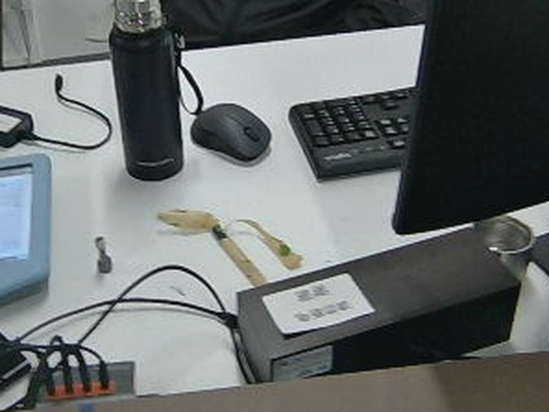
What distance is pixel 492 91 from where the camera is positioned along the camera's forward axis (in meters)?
0.621

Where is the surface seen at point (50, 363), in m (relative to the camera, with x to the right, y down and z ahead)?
(-0.199, 0.140, 0.757)

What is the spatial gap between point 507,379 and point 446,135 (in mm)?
174

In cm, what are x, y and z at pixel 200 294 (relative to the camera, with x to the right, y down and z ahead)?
(-7.2, 8.6, 83.3)

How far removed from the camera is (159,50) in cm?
87.9

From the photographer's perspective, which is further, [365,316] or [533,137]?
[365,316]

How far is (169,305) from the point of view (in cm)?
82.2

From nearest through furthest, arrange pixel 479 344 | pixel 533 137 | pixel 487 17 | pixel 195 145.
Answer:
pixel 487 17, pixel 533 137, pixel 479 344, pixel 195 145

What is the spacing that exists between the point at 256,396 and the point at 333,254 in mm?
290

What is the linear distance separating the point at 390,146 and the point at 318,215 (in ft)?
0.433

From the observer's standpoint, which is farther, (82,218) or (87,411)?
(82,218)

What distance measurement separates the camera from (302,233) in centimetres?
90.1

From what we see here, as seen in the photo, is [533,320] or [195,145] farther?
[195,145]

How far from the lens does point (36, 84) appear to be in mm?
1149

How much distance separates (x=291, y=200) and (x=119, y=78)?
23.0 cm

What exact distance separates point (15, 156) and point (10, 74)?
21.0 cm

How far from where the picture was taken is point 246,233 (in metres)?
0.898

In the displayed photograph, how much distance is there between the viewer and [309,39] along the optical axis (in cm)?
122.3

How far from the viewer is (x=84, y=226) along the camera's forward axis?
91.2 cm

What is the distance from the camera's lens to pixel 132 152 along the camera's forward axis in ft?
3.132

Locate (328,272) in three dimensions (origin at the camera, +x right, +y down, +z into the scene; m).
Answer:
(0.046, 0.057, 0.759)

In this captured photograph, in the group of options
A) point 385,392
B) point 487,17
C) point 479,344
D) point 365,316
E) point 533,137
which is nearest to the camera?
point 487,17

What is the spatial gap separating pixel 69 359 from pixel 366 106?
1.637ft
